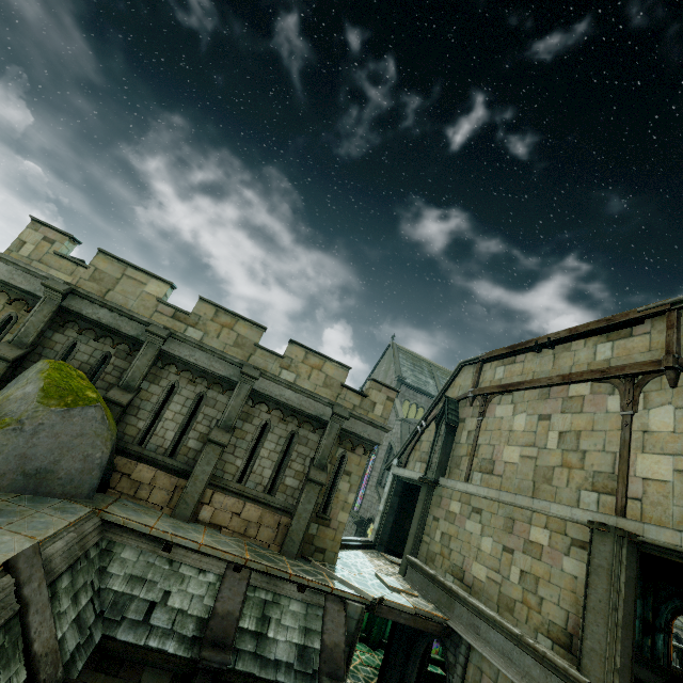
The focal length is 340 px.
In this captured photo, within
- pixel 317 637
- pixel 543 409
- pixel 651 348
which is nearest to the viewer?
pixel 317 637

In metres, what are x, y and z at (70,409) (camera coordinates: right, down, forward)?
(-6.75, 1.69, 8.52)

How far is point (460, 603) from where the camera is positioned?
10.6m

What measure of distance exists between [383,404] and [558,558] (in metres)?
6.76

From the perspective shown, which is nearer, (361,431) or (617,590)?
(617,590)

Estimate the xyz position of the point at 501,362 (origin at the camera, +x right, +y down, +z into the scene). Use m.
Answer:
(7.06, 0.92, 15.12)

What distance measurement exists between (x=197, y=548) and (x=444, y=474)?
34.1ft

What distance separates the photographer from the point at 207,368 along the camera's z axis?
1155 cm

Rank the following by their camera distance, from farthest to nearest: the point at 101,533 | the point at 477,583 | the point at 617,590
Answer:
the point at 477,583 > the point at 101,533 > the point at 617,590

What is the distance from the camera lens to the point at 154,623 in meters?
7.62

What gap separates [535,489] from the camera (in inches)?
426

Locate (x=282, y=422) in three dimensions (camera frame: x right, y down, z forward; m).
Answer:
(-2.11, 2.86, 12.14)

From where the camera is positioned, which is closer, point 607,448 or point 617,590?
point 617,590

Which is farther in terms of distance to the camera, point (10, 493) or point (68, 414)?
point (68, 414)

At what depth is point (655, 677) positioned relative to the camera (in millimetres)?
12016

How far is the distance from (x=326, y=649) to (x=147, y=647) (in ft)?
13.7

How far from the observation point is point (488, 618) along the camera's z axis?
31.1 feet

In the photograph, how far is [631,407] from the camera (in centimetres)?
923

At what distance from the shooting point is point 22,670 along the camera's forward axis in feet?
15.8

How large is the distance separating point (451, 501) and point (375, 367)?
32.2m

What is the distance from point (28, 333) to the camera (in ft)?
33.5

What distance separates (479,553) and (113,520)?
35.8ft

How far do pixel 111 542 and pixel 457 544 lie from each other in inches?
427
